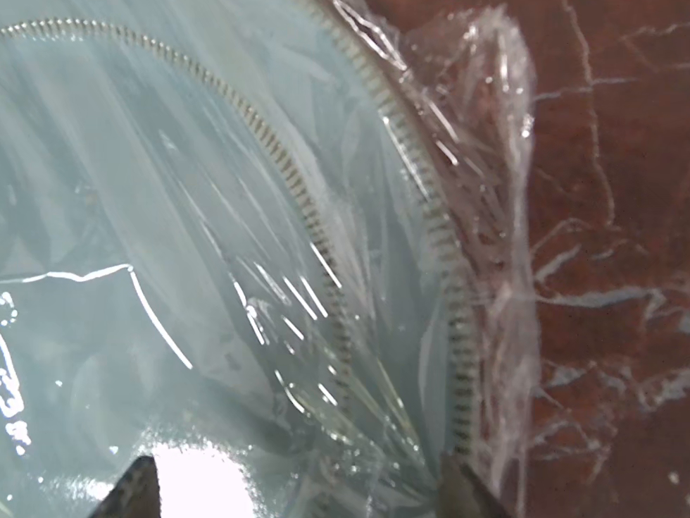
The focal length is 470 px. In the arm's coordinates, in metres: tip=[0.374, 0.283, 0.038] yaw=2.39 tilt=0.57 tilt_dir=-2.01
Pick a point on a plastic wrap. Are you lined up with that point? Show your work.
Plastic wrap: pixel (152, 206)
Spot straight below the gripper: (315, 432)
Gap right in the image ≈ -0.043 m
Gap up in the image ≈ 0.052 m
Image right, in the arm's axes = (cos(yaw), sin(yaw)) = (cos(2.39), sin(2.39)) = (-0.731, 0.683)
Image up, in the arm's axes = (-sin(yaw), cos(yaw)) = (-0.683, -0.731)
Move = gap right × image right + gap up × image up = -0.043 × (-0.731, 0.683) + 0.052 × (-0.683, -0.731) = (-0.004, -0.067) m
Goal = tip + move = (0.374, 0.283) + (-0.004, -0.067) = (0.370, 0.216) m
Length of the move = √((-0.004)² + (-0.067)²) = 0.067 m
Lined up (within 0.02 m)? 0.067 ≥ 0.02, so no
